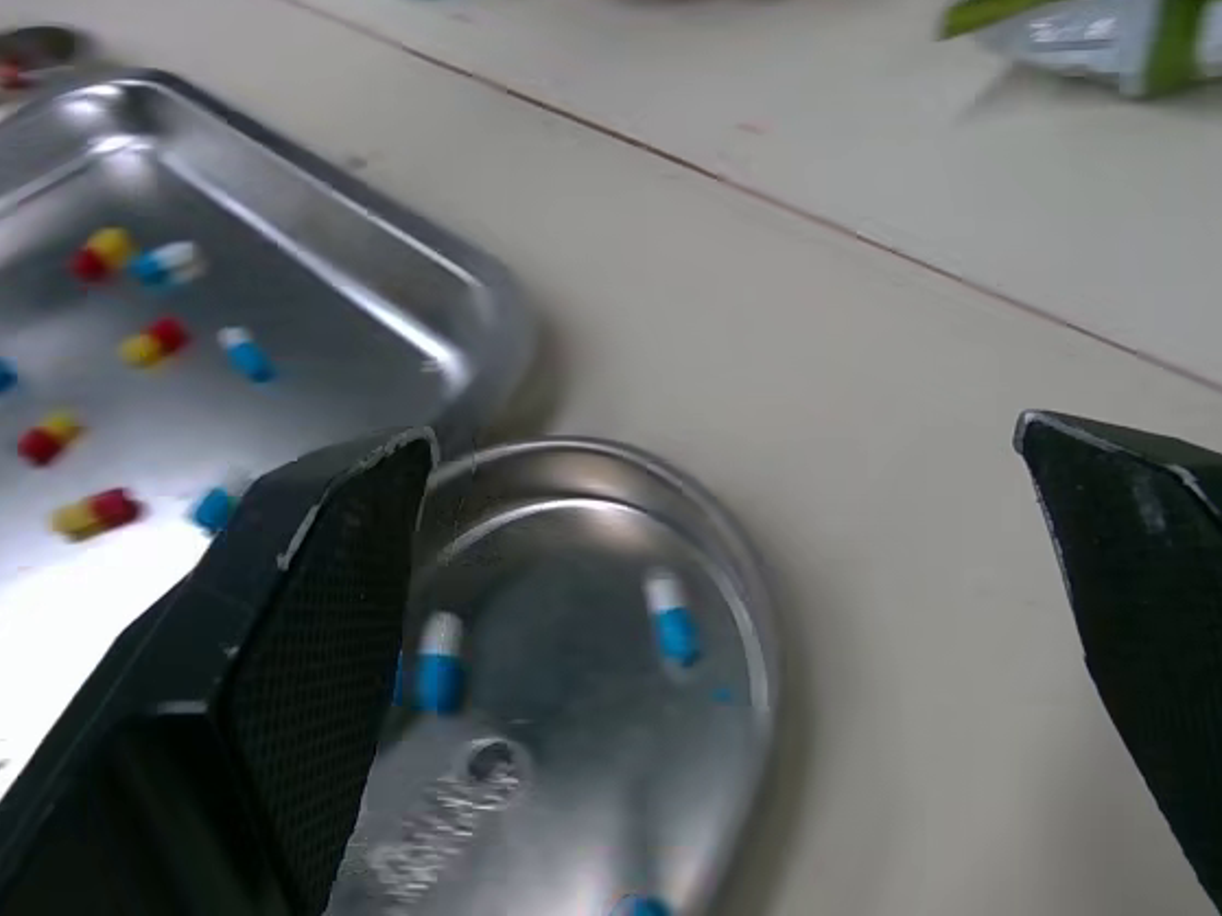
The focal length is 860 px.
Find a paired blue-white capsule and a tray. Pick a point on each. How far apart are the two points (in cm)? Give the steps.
Paired blue-white capsule: at (670, 608), depth ~ 19.3 cm
Tray: at (595, 774), depth ~ 17.8 cm
Offset across the image ~ 3.5 cm
Depth offset = 19.3 - 17.8 = 1.5 cm
Straight-line distance = sqrt(offset across the image**2 + depth offset**2) = sqrt(3.5**2 + 1.5**2) = 3.8 cm
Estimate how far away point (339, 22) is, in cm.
43.1
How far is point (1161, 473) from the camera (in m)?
0.074
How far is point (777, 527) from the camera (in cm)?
20.4
